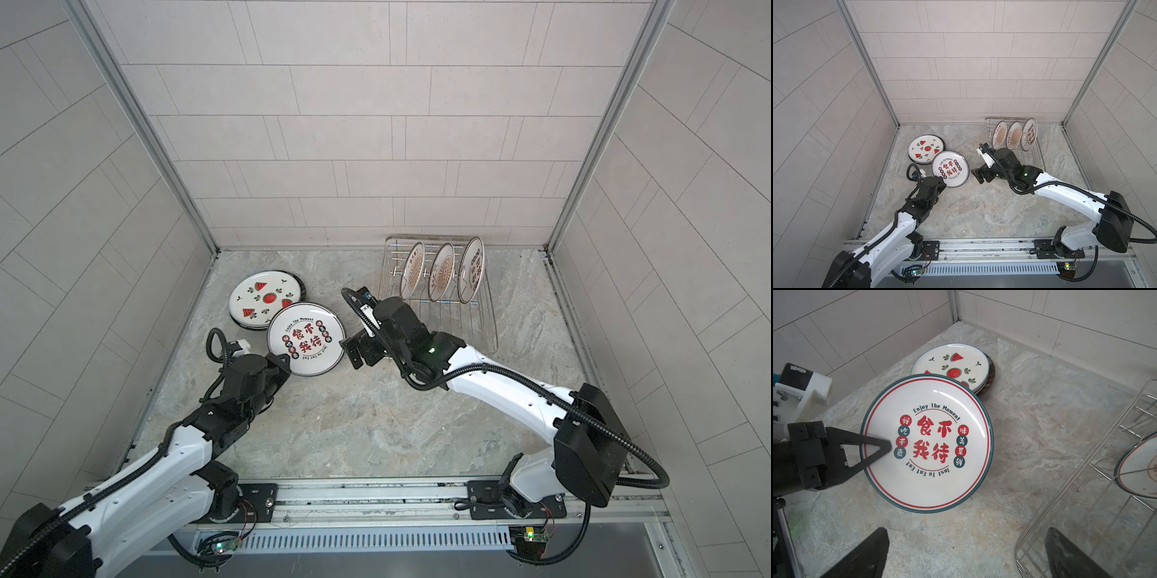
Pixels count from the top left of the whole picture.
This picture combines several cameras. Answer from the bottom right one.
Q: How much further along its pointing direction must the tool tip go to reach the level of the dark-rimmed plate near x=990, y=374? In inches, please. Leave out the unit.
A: 15.2
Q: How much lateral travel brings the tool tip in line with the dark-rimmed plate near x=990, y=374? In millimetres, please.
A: right by 79
